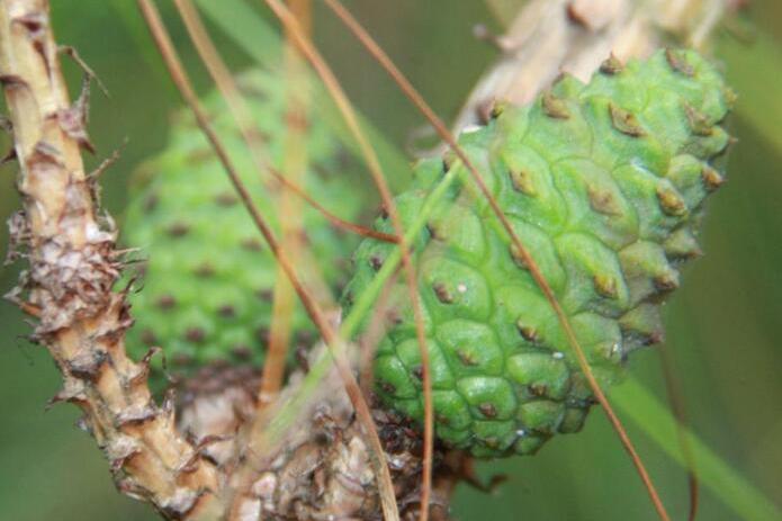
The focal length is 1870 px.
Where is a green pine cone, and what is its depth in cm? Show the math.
Position in the image: (576, 233)
Edge pixels: (421, 419), (698, 57)
Span in the image = √((698 - 421)² + (419 - 57)²) = 456 px
True span ≈ 5.2 cm
Distance from the camera = focal length · true span / span in the image = 1870 · 5.2 / 456 = 21.3 cm
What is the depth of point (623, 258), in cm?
21.3
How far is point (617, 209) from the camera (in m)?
0.210
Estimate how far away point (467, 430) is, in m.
0.217
